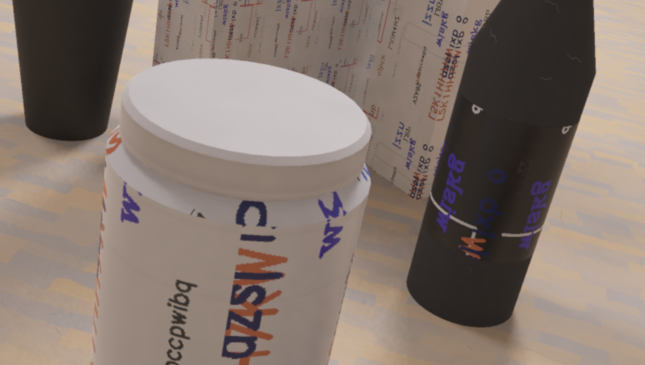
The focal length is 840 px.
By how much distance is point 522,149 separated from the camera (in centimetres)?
38.8

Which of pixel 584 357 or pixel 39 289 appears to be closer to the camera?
pixel 39 289

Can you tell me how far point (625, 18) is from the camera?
116.4 centimetres

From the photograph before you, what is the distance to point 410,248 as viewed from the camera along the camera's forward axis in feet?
1.620

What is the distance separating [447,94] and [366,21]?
0.329 feet

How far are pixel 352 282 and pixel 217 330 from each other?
20.2 cm

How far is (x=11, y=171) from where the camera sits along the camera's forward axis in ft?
1.604

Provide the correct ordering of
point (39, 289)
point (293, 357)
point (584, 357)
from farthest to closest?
point (584, 357)
point (39, 289)
point (293, 357)

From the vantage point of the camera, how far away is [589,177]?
63.8cm

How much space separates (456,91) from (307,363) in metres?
0.284

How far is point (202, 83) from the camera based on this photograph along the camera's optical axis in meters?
0.274

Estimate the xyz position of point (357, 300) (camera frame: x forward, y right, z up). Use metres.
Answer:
(0.436, 0.018, -0.062)

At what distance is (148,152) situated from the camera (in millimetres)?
242

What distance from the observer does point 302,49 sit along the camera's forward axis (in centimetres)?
55.0

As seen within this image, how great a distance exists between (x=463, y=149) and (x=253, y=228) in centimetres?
18.7

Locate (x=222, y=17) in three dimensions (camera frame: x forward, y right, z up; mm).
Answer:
(487, -58, 97)

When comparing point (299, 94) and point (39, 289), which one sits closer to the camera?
point (299, 94)
